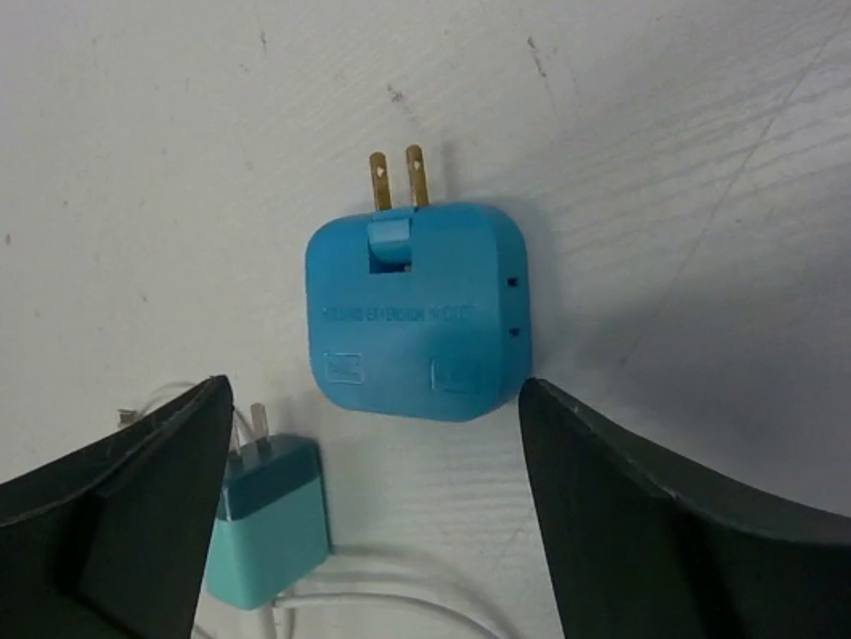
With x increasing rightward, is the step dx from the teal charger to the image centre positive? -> yes
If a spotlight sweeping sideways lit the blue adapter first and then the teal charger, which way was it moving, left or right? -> left
